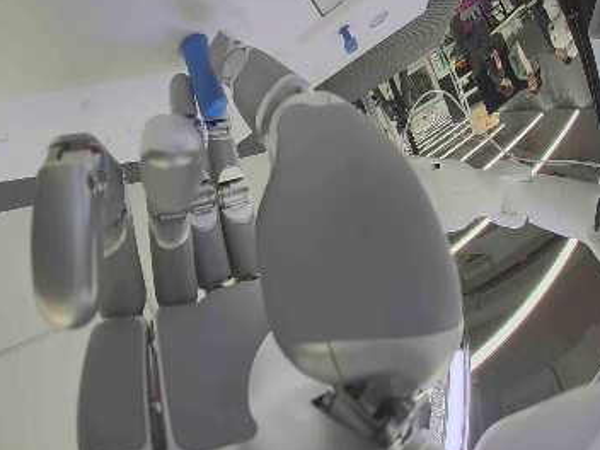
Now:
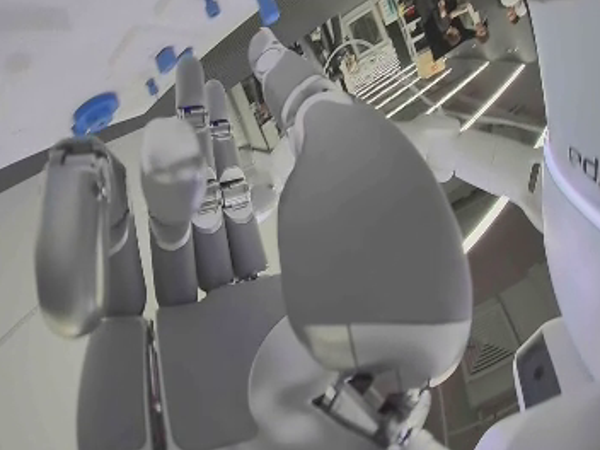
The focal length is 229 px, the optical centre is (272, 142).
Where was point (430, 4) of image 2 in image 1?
[482, 55]
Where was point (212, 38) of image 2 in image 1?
[320, 78]
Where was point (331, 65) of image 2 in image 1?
[400, 117]
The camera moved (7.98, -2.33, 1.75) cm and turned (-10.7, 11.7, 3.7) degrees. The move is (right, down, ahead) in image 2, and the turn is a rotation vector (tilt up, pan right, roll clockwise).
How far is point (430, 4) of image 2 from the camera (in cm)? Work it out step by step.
Match in image 1: (482, 55)
Lens distortion: too large to triangulate
Estimated depth: about 195.5 cm
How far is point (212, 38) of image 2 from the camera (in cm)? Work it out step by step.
Match in image 1: (320, 78)
Lens distortion: too large to triangulate
Estimated depth: about 29.5 cm
